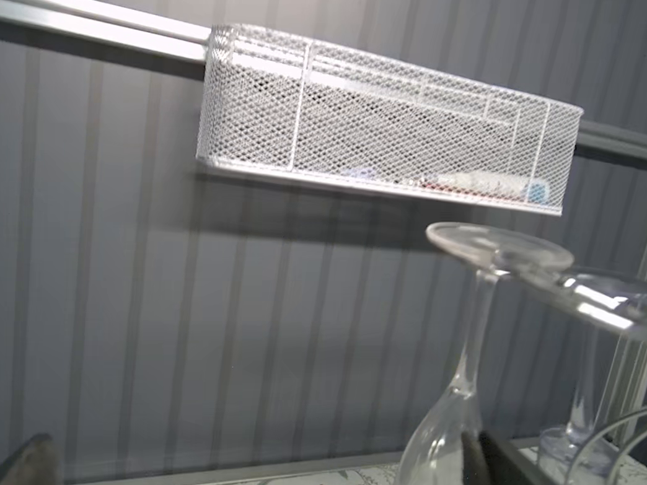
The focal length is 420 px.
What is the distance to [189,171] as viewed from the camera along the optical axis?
1.426ft

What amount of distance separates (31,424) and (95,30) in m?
0.396

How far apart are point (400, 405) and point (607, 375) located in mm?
425

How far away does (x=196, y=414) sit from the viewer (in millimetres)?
509

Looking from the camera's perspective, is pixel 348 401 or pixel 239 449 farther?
pixel 348 401

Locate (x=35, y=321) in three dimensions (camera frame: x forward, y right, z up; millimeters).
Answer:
(403, -305, -78)

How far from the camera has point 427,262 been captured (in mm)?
601

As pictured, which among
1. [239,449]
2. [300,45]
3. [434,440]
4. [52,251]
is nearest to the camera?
[434,440]

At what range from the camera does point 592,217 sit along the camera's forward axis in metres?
0.716

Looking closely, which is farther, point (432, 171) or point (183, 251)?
point (183, 251)

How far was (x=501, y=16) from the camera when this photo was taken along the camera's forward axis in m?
0.554

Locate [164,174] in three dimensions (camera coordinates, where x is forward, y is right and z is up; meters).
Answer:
(0.424, -0.172, 0.068)

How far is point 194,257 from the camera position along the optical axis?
460 millimetres

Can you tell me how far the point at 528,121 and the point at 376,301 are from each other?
0.267m

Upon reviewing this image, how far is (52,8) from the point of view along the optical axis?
32.9cm

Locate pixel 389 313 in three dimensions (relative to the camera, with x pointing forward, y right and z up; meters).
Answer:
(0.596, 0.084, -0.088)

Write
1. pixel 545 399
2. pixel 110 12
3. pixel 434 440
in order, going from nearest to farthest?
pixel 434 440
pixel 110 12
pixel 545 399

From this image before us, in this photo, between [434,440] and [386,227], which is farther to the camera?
[386,227]

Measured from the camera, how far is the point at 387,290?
1.916 ft

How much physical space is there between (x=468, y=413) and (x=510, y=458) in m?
0.186

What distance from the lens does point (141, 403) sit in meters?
0.475

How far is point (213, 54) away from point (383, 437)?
0.544m

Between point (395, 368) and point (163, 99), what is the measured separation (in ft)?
1.500
